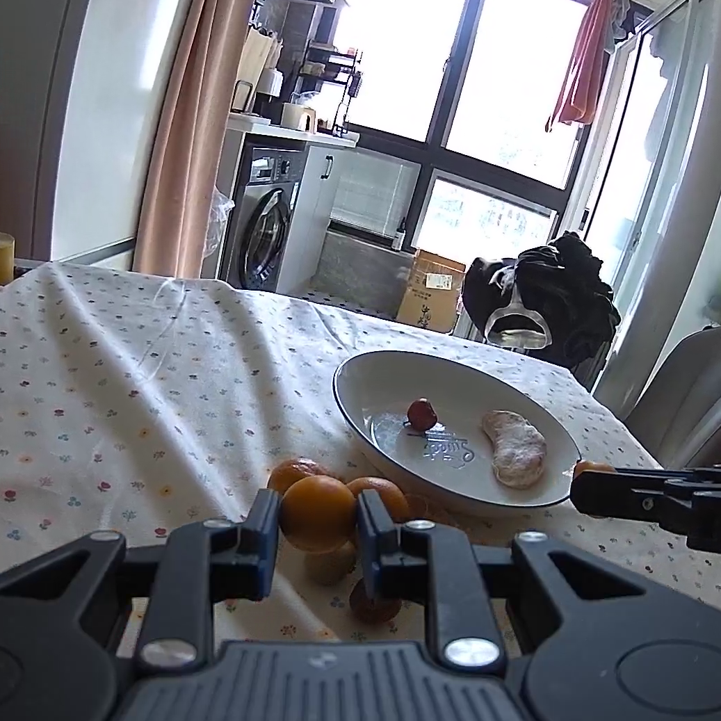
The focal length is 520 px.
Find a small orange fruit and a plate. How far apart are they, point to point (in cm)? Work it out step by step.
Small orange fruit: pixel (320, 506), depth ≈ 13.6 cm
Plate: pixel (443, 462), depth ≈ 38.4 cm
Gap in the image plane ≈ 9.9 cm
Depth gap = 38.4 - 13.6 = 24.8 cm
Distance = sqrt(gap in the image plane^2 + depth gap^2) = sqrt(9.9^2 + 24.8^2) = 26.7 cm
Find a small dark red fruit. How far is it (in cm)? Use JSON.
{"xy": [420, 415], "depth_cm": 41.0}
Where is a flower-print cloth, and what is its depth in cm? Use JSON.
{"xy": [88, 400], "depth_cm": 34.7}
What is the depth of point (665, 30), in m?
1.397
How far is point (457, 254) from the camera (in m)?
2.922
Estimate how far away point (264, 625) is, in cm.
22.7
